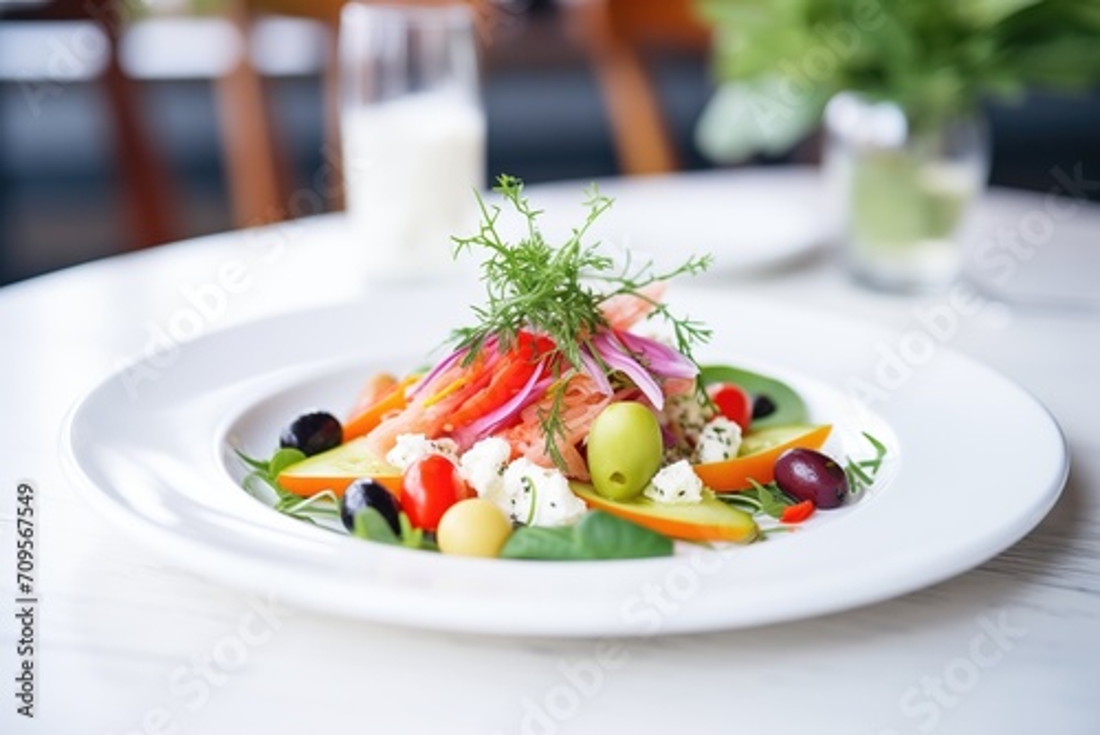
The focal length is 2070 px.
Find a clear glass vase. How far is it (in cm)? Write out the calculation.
Pixel: (903, 190)
Edges: (885, 102), (920, 291)
Size in pixels = √((920 − 885)² + (291 − 102)²) = 192 px
True size ≈ 8.2 cm
Distance = focal length × true size ÷ size in pixels = 2070 × 8.2 ÷ 192 = 88.4 cm
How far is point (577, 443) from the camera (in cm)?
60.1
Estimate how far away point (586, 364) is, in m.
0.60
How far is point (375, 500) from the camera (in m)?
0.56
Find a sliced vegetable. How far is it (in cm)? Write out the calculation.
Pixel: (678, 516)
Edges: (570, 487), (757, 531)
Size in pixels = √((757 − 570)² + (531 − 487)²) = 192 px
True size ≈ 5.2 cm
Distance = focal length × true size ÷ size in pixels = 2070 × 5.2 ÷ 192 = 56.1 cm
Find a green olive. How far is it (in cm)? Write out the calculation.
Pixel: (623, 450)
Edges: (614, 498), (632, 401)
Size in pixels = √((632 − 614)² + (498 − 401)²) = 99 px
True size ≈ 2.8 cm
Distance = focal length × true size ÷ size in pixels = 2070 × 2.8 ÷ 99 = 58.5 cm
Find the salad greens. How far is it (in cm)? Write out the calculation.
Pixel: (588, 540)
Edges: (504, 544), (672, 540)
Size in pixels = √((672 − 504)² + (544 − 540)²) = 168 px
True size ≈ 4.3 cm
Distance = focal length × true size ÷ size in pixels = 2070 × 4.3 ÷ 168 = 53.0 cm
